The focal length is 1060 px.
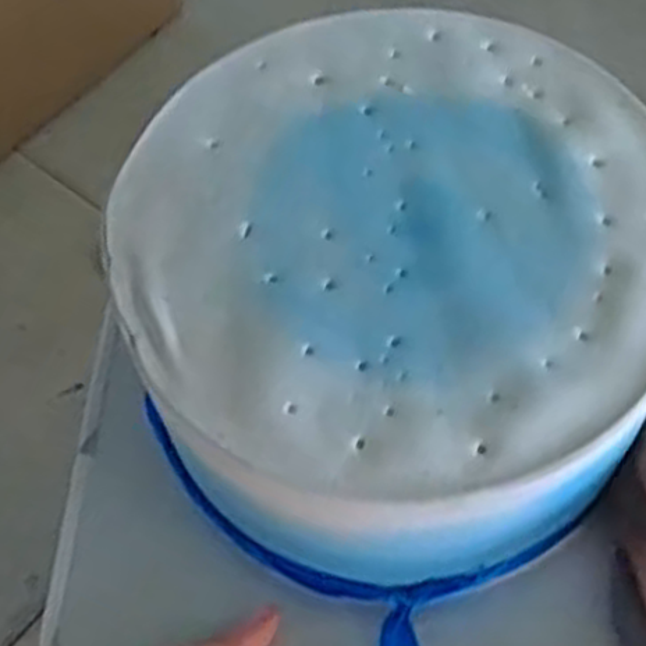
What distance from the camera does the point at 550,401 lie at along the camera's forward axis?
1.069ft

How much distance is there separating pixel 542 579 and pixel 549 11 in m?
0.30

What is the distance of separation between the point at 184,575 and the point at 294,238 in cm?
13.7

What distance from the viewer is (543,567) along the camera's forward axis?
40.6 cm

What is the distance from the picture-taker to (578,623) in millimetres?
393

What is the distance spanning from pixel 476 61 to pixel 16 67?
2.484 ft

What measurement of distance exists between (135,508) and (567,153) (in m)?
0.21

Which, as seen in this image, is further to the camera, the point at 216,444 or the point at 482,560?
the point at 482,560

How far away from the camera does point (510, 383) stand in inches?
13.02

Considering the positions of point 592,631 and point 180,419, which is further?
point 592,631

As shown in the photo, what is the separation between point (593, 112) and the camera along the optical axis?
38.3cm

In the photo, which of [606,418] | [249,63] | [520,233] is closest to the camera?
[606,418]

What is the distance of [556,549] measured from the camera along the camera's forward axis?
1.333ft

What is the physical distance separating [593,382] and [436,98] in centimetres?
12.8

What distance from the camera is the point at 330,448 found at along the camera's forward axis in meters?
0.32

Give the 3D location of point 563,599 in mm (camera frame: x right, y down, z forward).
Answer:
(91, 105, 399)

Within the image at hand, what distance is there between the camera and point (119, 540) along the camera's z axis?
41.7 cm

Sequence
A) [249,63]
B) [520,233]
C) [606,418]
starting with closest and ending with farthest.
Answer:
[606,418]
[520,233]
[249,63]

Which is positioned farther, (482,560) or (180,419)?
(482,560)

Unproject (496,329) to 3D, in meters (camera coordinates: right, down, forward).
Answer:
(0.056, 0.002, 0.341)

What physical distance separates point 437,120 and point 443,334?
9.0 centimetres

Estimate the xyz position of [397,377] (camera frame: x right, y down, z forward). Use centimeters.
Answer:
(2.4, 1.7, 33.5)

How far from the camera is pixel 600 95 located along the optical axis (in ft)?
1.27
